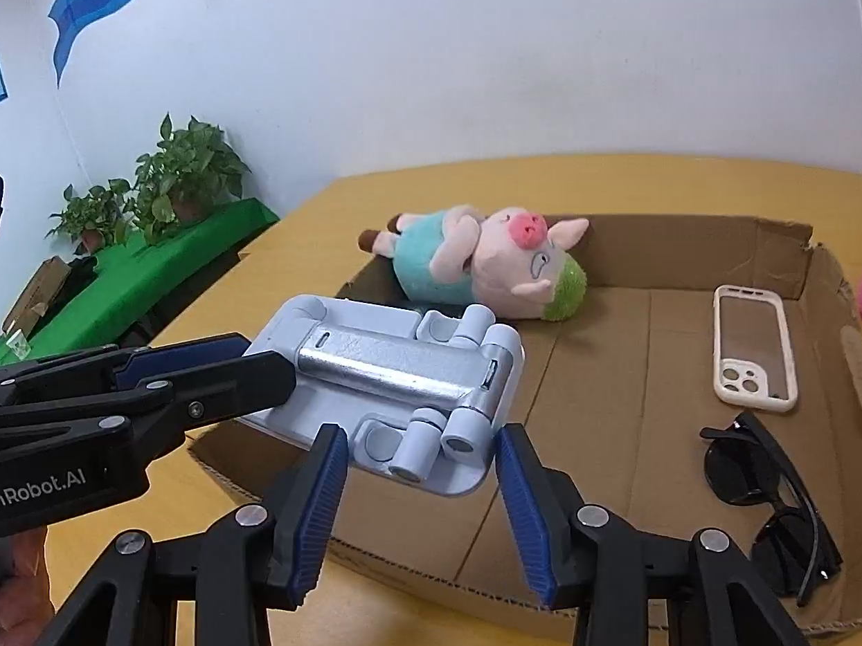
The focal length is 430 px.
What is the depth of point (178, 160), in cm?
101.6
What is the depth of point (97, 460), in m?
0.07
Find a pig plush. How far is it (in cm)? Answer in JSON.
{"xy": [508, 262], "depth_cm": 34.1}
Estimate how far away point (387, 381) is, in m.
0.13
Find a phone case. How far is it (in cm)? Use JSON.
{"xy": [755, 362], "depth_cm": 26.6}
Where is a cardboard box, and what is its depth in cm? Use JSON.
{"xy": [616, 399], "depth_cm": 29.4}
